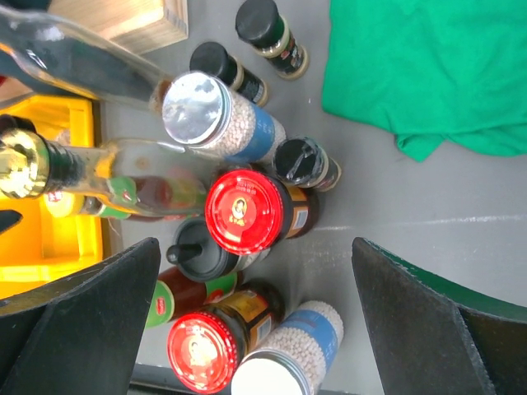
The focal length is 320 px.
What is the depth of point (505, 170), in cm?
29.4
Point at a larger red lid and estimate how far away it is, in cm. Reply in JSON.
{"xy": [244, 209], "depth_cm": 24.9}
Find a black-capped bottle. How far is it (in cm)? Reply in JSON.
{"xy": [262, 28], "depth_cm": 27.6}
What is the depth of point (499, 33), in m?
0.28
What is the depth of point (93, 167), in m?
0.19
